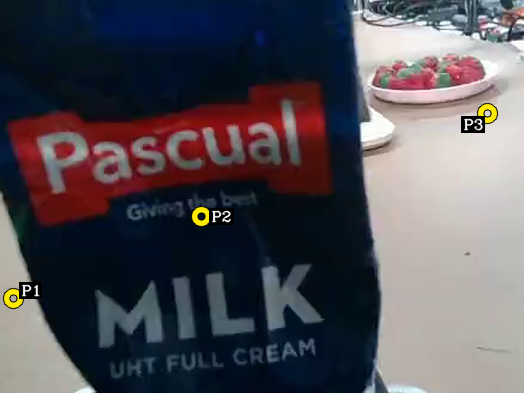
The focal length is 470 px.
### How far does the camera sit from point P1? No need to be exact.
It's 37 cm away.

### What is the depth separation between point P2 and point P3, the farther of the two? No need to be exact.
That's about 45 cm.

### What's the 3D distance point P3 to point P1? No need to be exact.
I get 52 cm.

